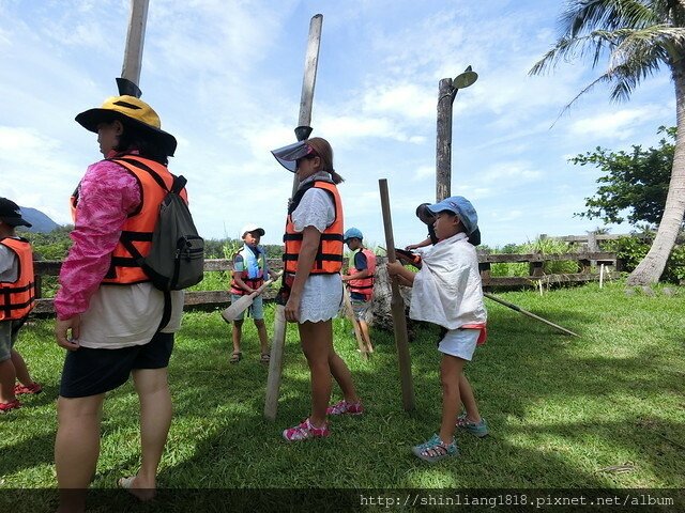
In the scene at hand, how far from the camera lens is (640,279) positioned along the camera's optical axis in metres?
11.5

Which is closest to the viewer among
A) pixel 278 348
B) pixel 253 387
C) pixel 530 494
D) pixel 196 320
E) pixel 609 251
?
pixel 530 494

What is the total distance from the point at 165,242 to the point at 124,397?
2.75m

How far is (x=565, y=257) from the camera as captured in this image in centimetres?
1259

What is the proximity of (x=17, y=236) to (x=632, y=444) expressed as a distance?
5.92 meters

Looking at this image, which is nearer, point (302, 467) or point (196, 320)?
point (302, 467)

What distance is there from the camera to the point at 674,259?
41.2ft

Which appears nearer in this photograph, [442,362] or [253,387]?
[442,362]

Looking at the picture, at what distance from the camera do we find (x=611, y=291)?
11.1 metres

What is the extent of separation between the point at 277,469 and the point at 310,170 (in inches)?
84.7

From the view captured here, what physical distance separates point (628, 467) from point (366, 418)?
1.94 meters

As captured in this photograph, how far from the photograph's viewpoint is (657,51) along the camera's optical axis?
12.7m

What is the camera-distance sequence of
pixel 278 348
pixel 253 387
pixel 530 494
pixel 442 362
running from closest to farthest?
pixel 530 494, pixel 442 362, pixel 278 348, pixel 253 387

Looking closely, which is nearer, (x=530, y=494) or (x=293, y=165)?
(x=530, y=494)

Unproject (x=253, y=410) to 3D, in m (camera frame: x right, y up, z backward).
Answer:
(-0.84, -1.46, -3.70)

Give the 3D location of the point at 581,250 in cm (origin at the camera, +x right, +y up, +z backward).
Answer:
(894, 22, -1467)

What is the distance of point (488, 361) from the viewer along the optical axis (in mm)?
5234

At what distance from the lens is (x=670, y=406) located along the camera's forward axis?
378 cm

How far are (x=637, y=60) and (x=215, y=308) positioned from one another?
14474 millimetres

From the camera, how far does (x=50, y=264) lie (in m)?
6.77

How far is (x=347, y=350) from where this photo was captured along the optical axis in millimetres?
5914

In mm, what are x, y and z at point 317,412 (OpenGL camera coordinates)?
(-198, -1224, -3088)

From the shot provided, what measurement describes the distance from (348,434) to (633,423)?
8.23 ft
